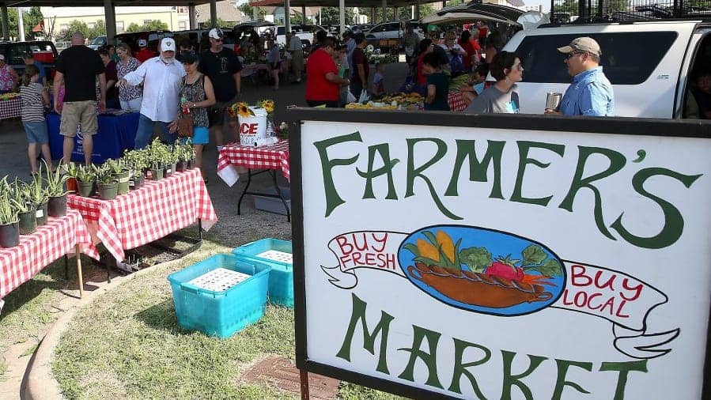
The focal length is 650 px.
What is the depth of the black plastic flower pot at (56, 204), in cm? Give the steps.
Endpoints: (57, 196), (57, 217)
Physical span ≈ 15.8 cm
Apparent span = 217 − 196 = 21 px
Distance from the camera = focal length × physical span ÷ apparent span = 650 × 15.8 ÷ 21 = 489.0 cm
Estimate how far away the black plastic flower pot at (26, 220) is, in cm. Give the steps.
Endpoints: (27, 210), (27, 234)
Physical span ≈ 17.0 cm
Apparent span = 234 − 210 = 24 px
Distance from the camera = focal length × physical span ÷ apparent span = 650 × 17.0 ÷ 24 = 460.4 cm
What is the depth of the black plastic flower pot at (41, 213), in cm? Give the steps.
Endpoints: (41, 203), (41, 225)
Physical span ≈ 16.1 cm
Apparent span = 225 − 203 = 22 px
Distance from the camera = focal length × physical span ÷ apparent span = 650 × 16.1 ÷ 22 = 475.7 cm
